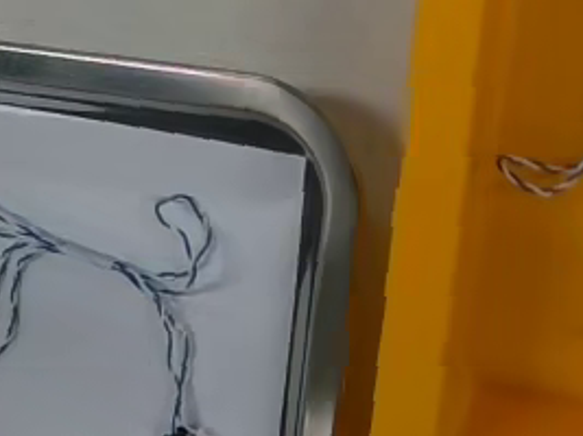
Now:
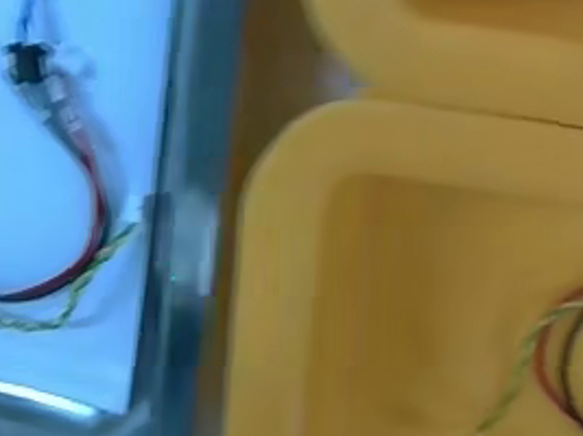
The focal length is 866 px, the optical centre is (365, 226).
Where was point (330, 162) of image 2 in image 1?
out of view
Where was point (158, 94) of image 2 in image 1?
out of view
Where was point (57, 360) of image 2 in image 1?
out of view
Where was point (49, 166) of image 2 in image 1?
out of view
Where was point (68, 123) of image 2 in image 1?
out of view
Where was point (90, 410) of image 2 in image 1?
out of view
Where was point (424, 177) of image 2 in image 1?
out of view
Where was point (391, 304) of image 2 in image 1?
out of view
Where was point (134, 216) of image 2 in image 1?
out of view
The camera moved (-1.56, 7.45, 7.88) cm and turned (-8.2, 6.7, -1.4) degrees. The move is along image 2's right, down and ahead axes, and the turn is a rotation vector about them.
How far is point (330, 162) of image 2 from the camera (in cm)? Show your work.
In image 1: out of view, so can't triangulate
Depth: about 16.5 cm
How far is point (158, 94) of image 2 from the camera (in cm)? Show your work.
In image 1: out of view, so can't triangulate
Depth: about 23.0 cm
